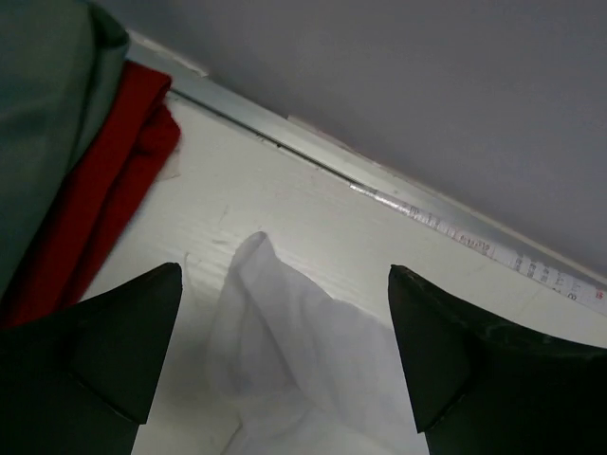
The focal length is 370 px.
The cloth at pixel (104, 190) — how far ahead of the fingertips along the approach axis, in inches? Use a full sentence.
Only counting the approach direction, the cloth at pixel (104, 190) is forward of the fingertip plane by 3.1 in.
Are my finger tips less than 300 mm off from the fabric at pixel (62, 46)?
yep
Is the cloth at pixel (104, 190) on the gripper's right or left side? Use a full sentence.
The lateral correction needed for the cloth at pixel (104, 190) is to the left.
